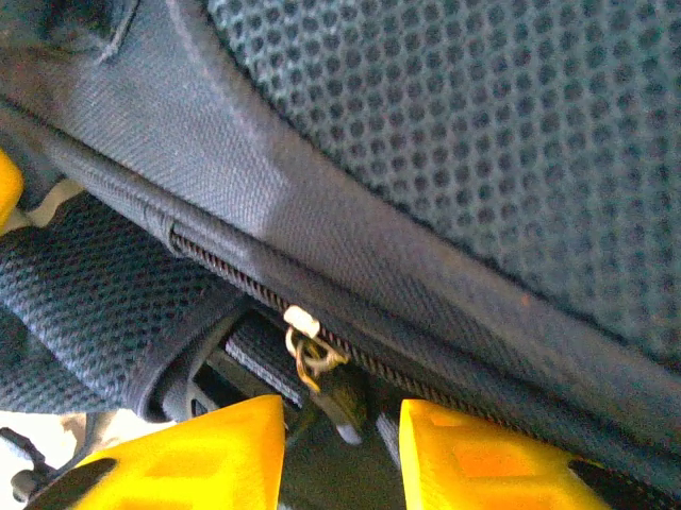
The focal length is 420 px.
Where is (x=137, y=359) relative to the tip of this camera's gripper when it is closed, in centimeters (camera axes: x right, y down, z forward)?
(-5.3, -1.0, 1.5)

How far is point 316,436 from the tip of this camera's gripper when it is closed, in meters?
0.01

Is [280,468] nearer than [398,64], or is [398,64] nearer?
[398,64]

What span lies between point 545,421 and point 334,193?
0.172 ft

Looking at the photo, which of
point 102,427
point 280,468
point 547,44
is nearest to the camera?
point 547,44

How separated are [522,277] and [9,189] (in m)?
0.13

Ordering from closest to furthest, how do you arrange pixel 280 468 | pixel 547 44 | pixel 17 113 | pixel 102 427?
pixel 547 44 → pixel 280 468 → pixel 17 113 → pixel 102 427

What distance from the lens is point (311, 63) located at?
2.77 inches

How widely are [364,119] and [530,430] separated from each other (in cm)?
6.0

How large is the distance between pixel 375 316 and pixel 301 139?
0.115ft

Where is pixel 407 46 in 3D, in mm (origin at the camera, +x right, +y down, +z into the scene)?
(11, -34, 66)

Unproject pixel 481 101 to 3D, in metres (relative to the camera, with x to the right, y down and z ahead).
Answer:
(0.022, -0.024, 0.064)

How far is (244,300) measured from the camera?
107 mm

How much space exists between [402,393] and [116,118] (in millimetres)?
89

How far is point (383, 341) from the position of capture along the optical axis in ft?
0.26

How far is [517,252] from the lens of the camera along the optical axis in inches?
2.56

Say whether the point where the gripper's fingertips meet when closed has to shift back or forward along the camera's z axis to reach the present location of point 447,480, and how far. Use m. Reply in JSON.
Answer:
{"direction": "back", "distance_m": 0.034}

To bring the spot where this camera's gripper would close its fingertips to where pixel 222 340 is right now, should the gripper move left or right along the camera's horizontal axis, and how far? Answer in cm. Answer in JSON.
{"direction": "left", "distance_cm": 3.0}

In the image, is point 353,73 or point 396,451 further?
point 396,451

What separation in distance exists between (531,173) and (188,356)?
0.09 meters

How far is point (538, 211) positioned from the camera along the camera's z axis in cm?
6.3

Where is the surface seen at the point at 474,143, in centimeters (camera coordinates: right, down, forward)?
(2.1, -1.8, 6.5)

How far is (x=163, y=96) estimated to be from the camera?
87 millimetres

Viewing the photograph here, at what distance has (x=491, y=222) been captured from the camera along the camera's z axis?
0.07 m

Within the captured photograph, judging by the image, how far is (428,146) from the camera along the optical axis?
0.07 metres

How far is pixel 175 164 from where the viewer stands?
91mm

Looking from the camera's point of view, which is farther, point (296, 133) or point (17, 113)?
point (17, 113)
